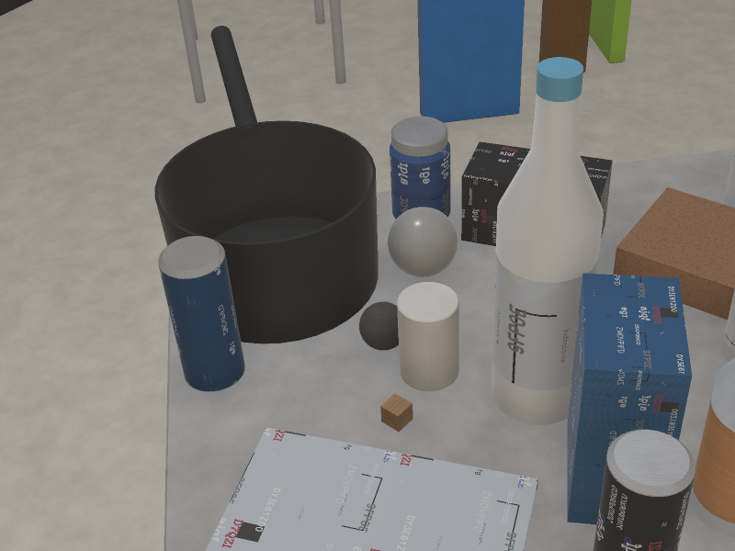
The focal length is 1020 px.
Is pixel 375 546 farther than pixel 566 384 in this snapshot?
No

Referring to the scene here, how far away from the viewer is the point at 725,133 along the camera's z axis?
2466mm

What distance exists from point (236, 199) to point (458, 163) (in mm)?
1439

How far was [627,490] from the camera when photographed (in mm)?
616

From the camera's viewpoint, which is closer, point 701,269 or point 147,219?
point 701,269

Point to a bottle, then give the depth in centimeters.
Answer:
[544,256], 72.2 centimeters

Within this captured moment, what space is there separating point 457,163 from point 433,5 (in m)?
0.369

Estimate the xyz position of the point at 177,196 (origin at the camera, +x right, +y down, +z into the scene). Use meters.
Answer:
(-0.181, -0.076, 0.975)

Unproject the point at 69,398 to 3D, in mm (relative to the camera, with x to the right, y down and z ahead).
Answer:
(-549, 226, 1885)

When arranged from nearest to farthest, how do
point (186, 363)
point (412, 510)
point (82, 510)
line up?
point (412, 510)
point (186, 363)
point (82, 510)

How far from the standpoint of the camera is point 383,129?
256.3cm

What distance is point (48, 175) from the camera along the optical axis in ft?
8.136

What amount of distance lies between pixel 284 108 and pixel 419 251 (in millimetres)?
1798

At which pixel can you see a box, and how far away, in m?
[623,375], 0.653 m

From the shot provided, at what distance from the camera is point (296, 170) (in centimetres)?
103.2

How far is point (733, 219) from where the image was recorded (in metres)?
0.967

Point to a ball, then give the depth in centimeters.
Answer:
[423,241], 94.0 centimeters

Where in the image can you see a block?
[396,412]

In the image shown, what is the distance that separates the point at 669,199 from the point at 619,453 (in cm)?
43.3

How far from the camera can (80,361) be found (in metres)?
1.960

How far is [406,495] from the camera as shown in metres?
0.769
